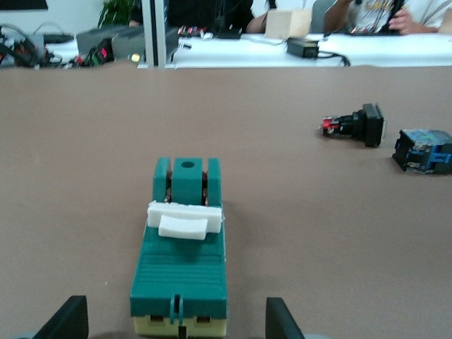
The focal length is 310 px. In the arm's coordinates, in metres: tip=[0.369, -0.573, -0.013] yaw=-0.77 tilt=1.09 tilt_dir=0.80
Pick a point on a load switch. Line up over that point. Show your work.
Load switch: at (182, 258)
Spot straight below the gripper: (176, 315)
Error right in the picture ≈ 0.003 m
Error up in the picture ≈ 0.010 m
Picture right, in the arm's axes = (cos(yaw), sin(yaw)) = (cos(-0.77), sin(-0.77)) = (0.718, -0.696)
Picture up, in the arm's axes = (-sin(yaw), cos(yaw)) = (0.696, 0.718)
Move = error right × picture right + error up × picture up = 0.003 × (0.718, -0.696) + 0.010 × (0.696, 0.718) = (0.009, 0.005) m
New position = tip + move = (0.369, -0.573) + (0.009, 0.005) = (0.378, -0.568) m
Length of the move = √(0.009² + 0.005²) = 0.010 m
Already lined up (within 0.02 m)? 0.010 < 0.02, so yes
